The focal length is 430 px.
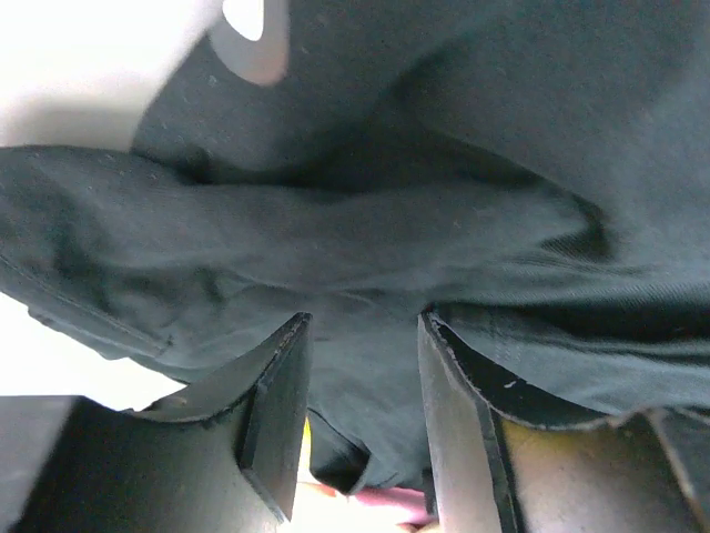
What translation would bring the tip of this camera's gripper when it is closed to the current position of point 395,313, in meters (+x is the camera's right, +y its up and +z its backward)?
(0.011, 0.003, -0.005)

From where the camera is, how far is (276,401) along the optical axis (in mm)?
95

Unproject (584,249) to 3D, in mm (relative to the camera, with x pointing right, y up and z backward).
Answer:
(58, 5, -112)

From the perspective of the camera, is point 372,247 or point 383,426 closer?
point 372,247

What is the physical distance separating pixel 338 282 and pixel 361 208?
1.12 inches

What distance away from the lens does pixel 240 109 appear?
0.353 ft

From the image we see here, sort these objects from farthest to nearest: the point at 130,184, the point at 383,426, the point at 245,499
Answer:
the point at 383,426 > the point at 130,184 > the point at 245,499

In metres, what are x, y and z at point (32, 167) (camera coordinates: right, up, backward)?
(-0.094, 0.029, -0.123)

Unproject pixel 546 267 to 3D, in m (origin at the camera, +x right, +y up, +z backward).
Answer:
(0.053, 0.000, -0.123)

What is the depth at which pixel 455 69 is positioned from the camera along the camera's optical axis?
9.4 cm

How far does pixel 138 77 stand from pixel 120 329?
3.43 inches

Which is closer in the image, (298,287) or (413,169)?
(413,169)

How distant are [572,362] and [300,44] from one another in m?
0.13

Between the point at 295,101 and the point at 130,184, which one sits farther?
the point at 130,184

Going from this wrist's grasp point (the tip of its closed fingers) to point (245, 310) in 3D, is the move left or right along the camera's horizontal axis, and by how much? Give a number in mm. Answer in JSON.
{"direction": "left", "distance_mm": 42}

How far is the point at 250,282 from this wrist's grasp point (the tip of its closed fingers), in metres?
0.04

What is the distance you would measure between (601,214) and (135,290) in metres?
0.14

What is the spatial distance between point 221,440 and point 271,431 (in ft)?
0.10

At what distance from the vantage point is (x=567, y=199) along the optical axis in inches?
4.21

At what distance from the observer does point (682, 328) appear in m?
0.13

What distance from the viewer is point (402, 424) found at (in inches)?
8.28

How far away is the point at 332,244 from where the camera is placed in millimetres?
122

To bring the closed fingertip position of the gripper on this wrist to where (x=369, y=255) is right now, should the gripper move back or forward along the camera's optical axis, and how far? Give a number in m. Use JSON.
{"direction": "back", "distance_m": 0.026}

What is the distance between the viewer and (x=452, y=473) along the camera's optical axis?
0.302 ft

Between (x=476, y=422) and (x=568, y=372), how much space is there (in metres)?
0.10

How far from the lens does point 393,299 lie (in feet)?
0.49

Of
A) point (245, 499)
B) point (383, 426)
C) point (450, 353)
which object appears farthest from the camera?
point (383, 426)
